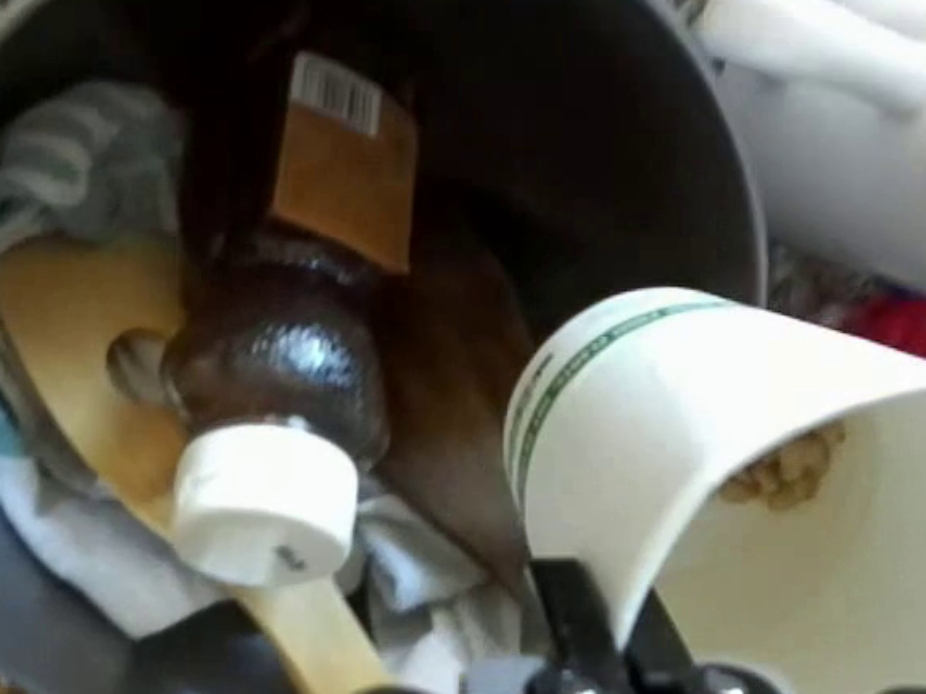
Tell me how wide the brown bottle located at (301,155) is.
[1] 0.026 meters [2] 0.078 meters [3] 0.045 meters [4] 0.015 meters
[3]
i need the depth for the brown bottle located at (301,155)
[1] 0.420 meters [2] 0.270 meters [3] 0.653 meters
[2]
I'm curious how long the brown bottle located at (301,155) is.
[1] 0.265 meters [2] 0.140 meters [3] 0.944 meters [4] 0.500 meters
[2]
